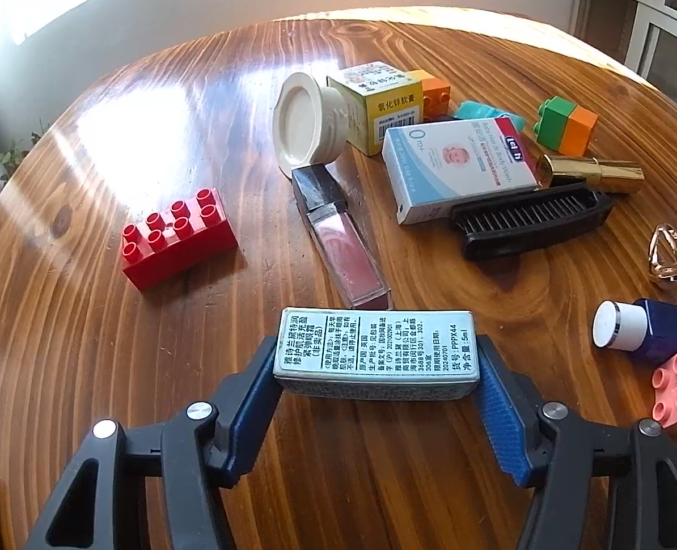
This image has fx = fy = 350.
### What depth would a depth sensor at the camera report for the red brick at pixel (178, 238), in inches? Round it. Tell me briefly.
Maybe 6 inches.

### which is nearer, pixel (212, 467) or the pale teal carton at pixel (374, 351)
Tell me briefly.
Should be pixel (212, 467).

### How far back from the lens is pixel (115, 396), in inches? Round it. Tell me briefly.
Looks like 5 inches.

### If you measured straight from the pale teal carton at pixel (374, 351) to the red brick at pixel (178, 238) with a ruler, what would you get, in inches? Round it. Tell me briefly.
About 5 inches, straight-line.

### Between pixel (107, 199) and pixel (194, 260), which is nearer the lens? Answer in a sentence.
The nearer one is pixel (194, 260).

